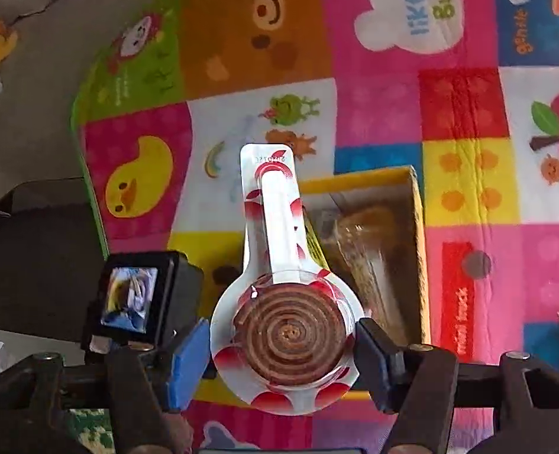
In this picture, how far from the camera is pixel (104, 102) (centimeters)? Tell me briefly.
Maybe 61.5 centimeters.
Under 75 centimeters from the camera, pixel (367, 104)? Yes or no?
yes
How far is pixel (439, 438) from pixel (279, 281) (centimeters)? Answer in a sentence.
The distance is about 8.2 centimeters.
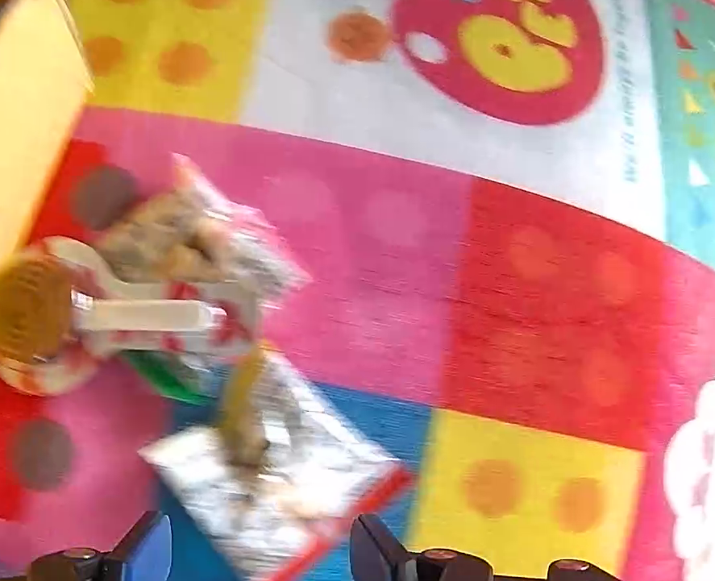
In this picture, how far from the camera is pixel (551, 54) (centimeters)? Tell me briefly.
Maybe 27.3 centimeters.
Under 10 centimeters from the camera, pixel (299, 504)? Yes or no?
no
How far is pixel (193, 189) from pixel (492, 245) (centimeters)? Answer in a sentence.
The distance is about 12.1 centimeters.
